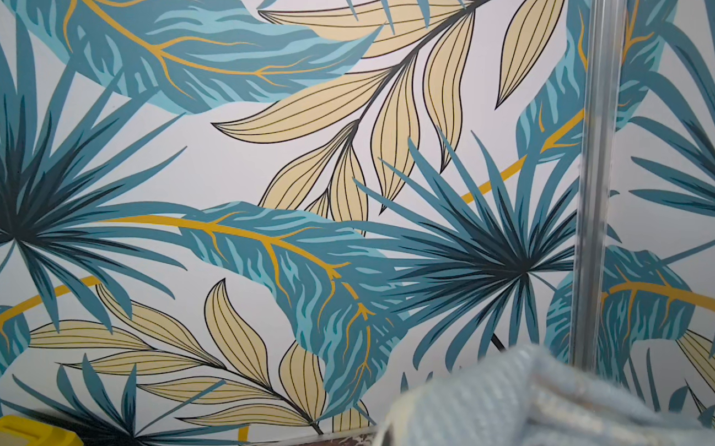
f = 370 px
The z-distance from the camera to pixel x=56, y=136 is 23.6 inches.
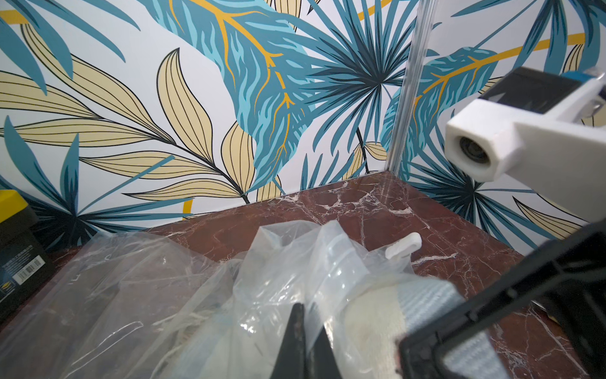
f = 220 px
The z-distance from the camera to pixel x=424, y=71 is 25.0 inches.
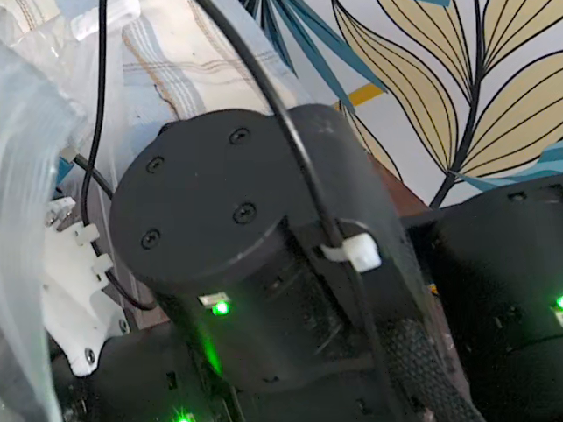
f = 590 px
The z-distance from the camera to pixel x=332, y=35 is 28.7 inches.
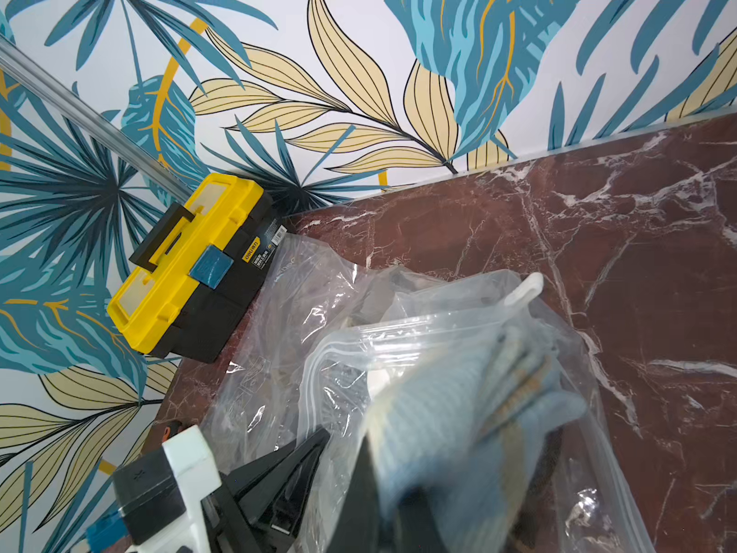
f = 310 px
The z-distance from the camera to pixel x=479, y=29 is 16.3 inches.
